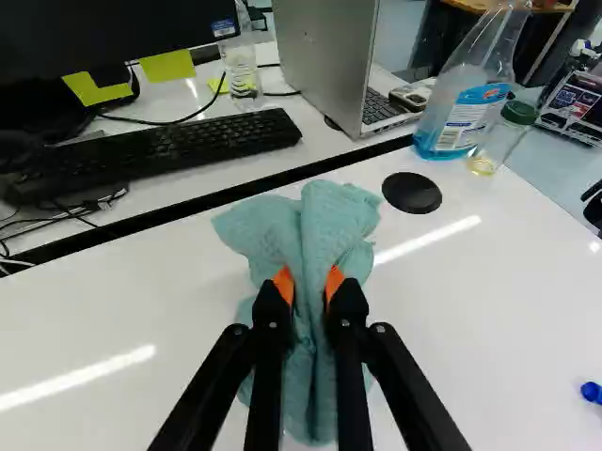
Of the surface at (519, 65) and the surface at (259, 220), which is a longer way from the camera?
the surface at (519, 65)
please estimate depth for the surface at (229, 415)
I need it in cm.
about 19.6 cm
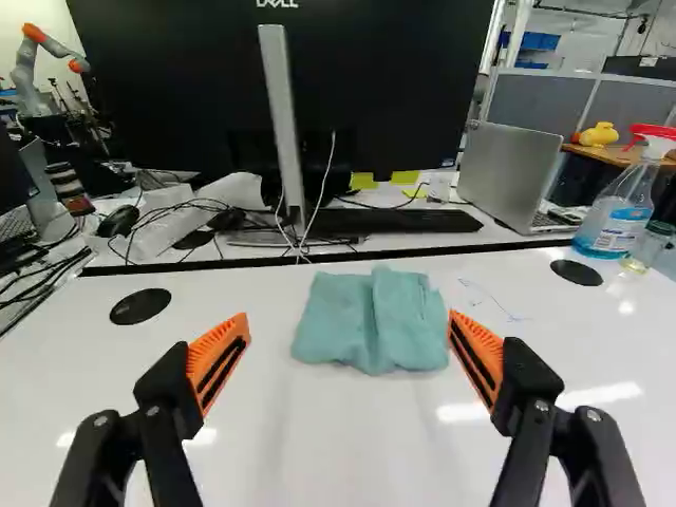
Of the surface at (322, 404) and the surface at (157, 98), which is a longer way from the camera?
the surface at (157, 98)
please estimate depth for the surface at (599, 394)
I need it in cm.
about 30.4 cm
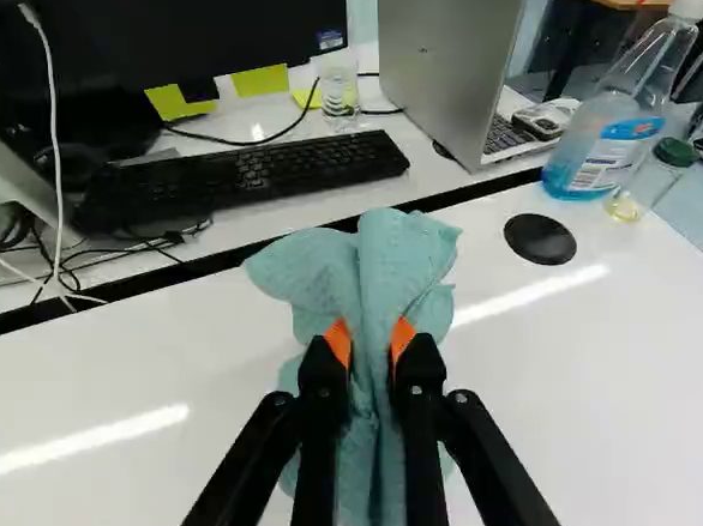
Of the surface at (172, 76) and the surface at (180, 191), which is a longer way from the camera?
the surface at (180, 191)
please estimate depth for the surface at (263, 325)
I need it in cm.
about 31.5 cm
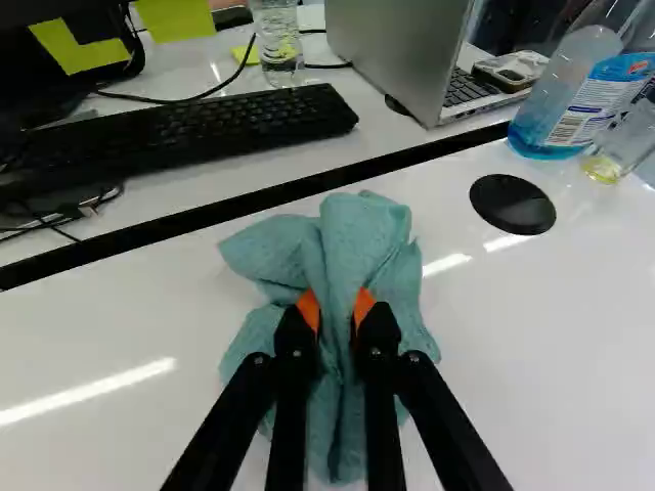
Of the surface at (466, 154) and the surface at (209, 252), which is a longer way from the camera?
the surface at (466, 154)
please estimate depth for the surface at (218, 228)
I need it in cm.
about 25.8 cm
